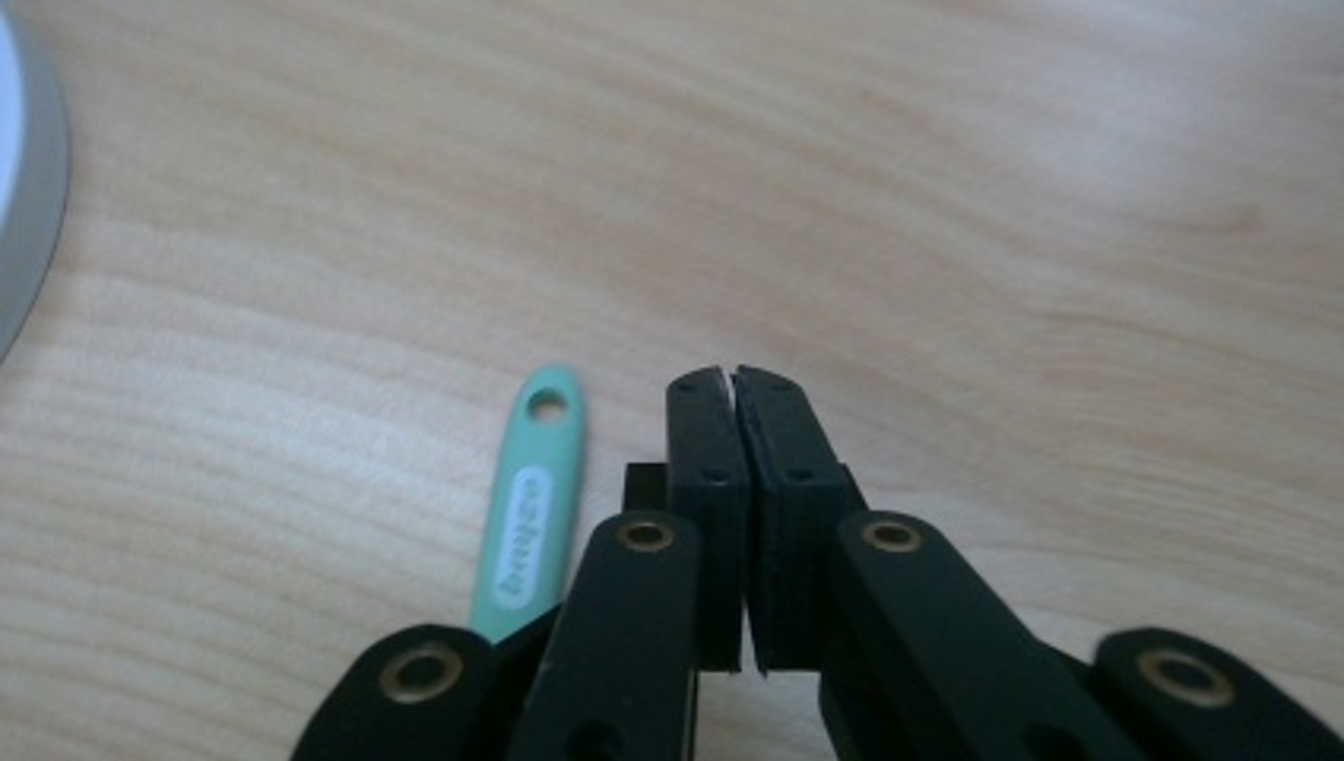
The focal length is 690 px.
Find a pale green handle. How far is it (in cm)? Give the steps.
Position in the image: (534, 496)
Opposite edges: (491, 495), (575, 512)
Span in the image = √((575 − 491)² + (512 − 495)²) = 86 px
True span ≈ 1.5 cm
Distance from the camera = focal length × true span / span in the image = 690 × 1.5 / 86 = 12.0 cm
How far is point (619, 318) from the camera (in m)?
0.144
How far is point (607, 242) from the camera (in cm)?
15.1
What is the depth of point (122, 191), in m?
0.149
